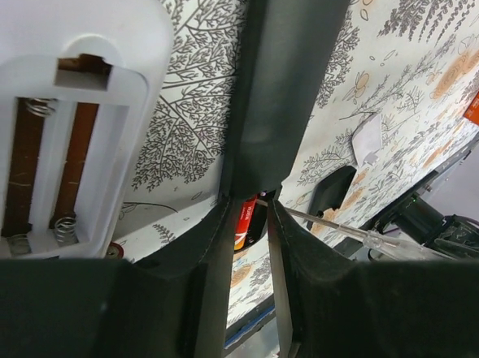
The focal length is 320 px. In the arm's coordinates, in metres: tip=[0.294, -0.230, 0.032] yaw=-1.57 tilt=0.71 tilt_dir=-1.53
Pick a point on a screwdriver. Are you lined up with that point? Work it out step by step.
Screwdriver: at (396, 248)
Where the gripper would land if lowered straight down: (246, 199)
Offset right in the picture ≈ 0.049 m
Offset up in the picture ≈ -0.025 m
Picture right, in the arm's axes = (cos(yaw), sin(yaw)) = (cos(-1.57), sin(-1.57)) = (0.001, -1.000)
Picture up, in the arm's axes = (-sin(yaw), cos(yaw)) = (1.000, 0.001)
Move = offset right · picture right + offset up · picture up = 0.049 · (0.001, -1.000) + (-0.025) · (1.000, 0.001) = (-0.025, -0.049) m
Goal = tip + move = (0.294, -0.230) + (-0.025, -0.049) = (0.269, -0.279) m
Distance to move = √((-0.025)² + (-0.049)²) = 0.055 m
Lined up (within 0.02 m)? 0.055 ≥ 0.02, so no
